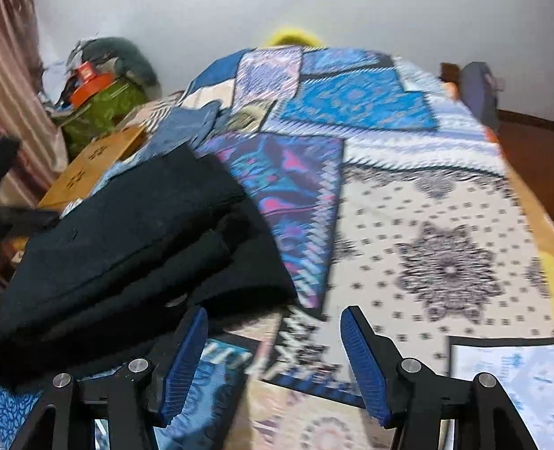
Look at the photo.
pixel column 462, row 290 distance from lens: 186 millimeters
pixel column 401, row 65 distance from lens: 504 millimeters
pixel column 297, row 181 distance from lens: 293 millimeters
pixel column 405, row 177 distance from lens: 291 millimeters
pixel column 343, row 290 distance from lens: 192 millimeters
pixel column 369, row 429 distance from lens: 118 millimeters
